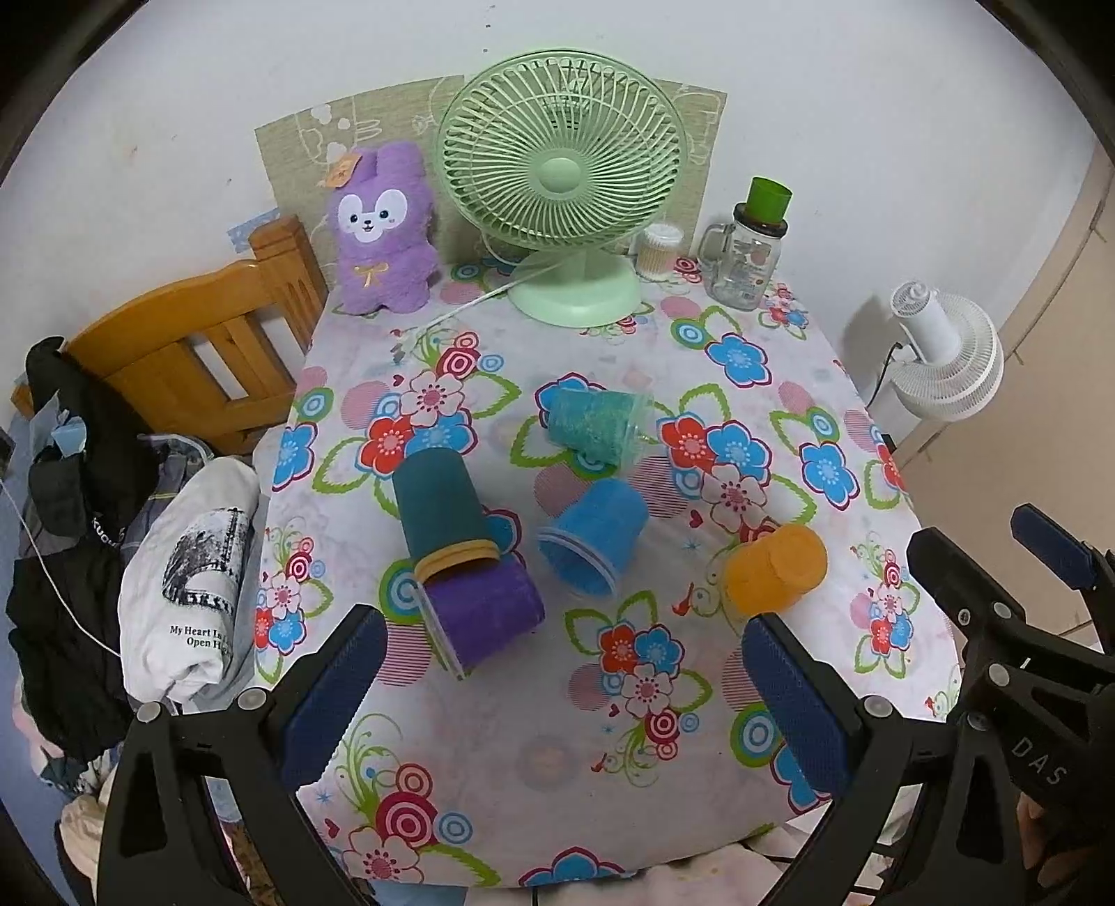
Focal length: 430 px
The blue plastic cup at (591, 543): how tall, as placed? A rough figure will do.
7 cm
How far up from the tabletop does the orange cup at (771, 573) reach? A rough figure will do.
8 cm
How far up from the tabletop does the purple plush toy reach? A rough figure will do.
20 cm
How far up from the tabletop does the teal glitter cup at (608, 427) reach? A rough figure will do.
7 cm
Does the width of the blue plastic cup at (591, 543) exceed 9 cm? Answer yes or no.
no
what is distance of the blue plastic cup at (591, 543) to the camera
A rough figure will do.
29 cm
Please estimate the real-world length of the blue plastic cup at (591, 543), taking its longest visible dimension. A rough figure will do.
9 cm
